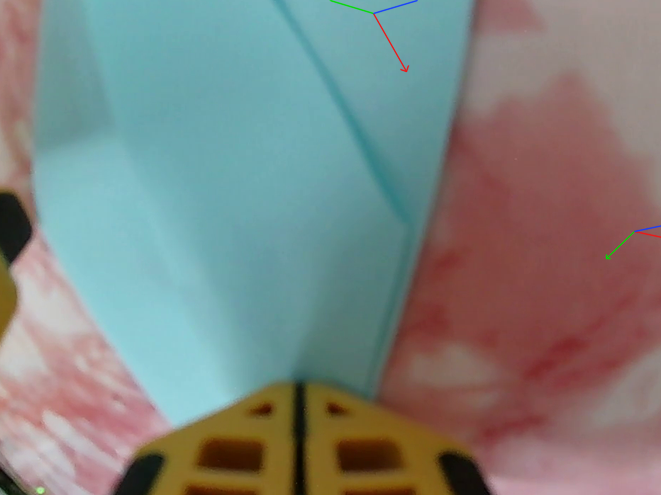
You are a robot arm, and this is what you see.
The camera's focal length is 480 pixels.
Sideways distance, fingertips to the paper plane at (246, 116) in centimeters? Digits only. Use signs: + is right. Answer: -1.2
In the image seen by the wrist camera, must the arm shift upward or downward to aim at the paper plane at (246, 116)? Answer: up
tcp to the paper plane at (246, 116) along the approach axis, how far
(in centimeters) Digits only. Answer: 1.7
